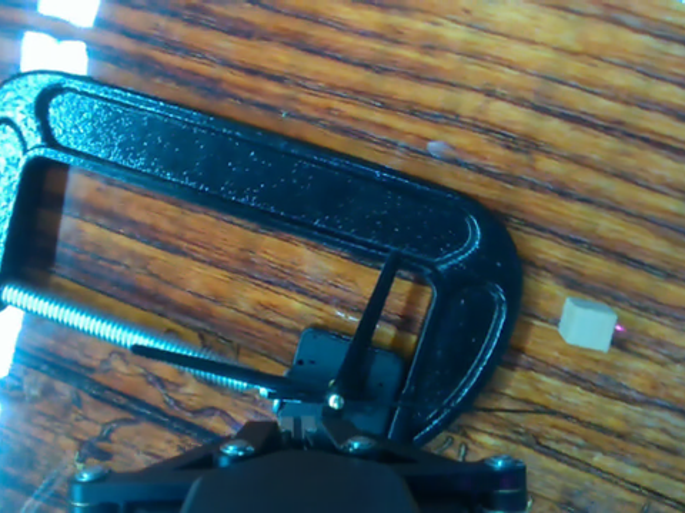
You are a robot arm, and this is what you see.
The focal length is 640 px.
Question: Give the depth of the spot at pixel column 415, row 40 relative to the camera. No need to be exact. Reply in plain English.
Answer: I'd estimate 12 inches.

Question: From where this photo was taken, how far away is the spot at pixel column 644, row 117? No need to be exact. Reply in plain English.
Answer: Looks like 12 inches.

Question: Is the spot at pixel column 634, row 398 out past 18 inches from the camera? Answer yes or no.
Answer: no

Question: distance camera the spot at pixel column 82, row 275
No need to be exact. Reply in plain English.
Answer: Estimated at 14 inches.

